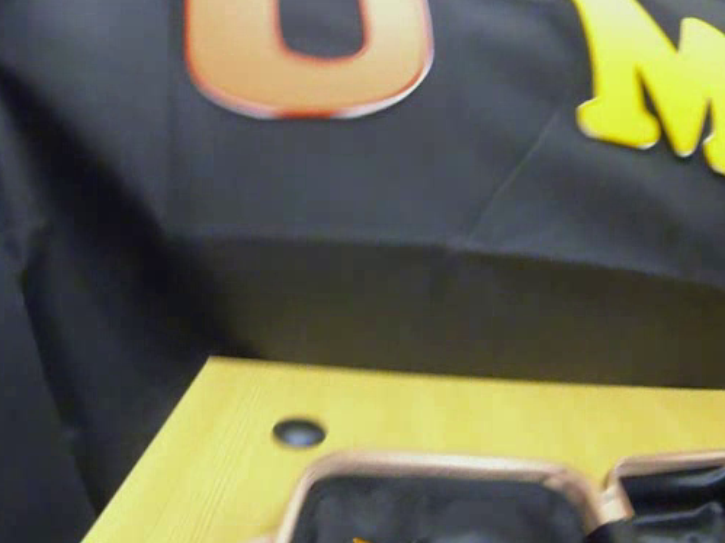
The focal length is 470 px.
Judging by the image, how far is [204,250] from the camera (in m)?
0.480

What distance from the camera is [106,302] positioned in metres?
0.489

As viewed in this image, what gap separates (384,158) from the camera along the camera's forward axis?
0.459 meters

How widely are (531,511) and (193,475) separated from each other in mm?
251

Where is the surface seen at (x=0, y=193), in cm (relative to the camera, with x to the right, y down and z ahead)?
(-39.5, -12.6, 40.2)

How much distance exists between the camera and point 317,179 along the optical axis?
46.3cm

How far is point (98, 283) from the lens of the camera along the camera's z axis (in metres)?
0.482

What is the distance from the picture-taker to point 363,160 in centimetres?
45.9

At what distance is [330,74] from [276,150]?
109 mm

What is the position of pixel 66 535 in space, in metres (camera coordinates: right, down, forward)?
(-0.364, 0.378, 0.403)

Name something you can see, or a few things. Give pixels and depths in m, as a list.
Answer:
- wooden table (470, 410): 0.457 m
- small pink-trimmed suitcase (470, 524): 0.243 m

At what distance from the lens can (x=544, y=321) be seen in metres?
0.504

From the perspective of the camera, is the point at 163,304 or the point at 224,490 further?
the point at 163,304

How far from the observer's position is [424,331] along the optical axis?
1.667ft

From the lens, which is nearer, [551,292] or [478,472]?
[478,472]

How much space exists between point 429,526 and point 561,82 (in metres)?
0.494

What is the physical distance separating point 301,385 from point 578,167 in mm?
413
